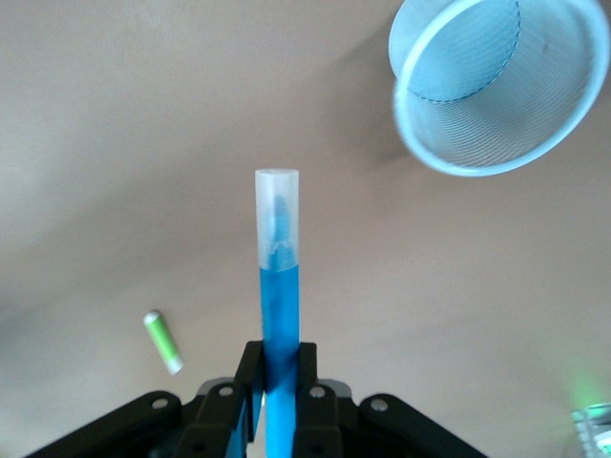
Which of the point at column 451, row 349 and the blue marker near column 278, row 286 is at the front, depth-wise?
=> the blue marker near column 278, row 286
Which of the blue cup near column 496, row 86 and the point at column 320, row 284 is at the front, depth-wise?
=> the blue cup near column 496, row 86
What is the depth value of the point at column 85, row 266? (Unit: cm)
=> around 43.1 centimeters
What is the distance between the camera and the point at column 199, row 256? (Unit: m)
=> around 0.401 meters
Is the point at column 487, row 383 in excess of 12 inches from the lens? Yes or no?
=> yes
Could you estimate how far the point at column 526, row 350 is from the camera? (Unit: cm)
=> around 45.2 centimeters
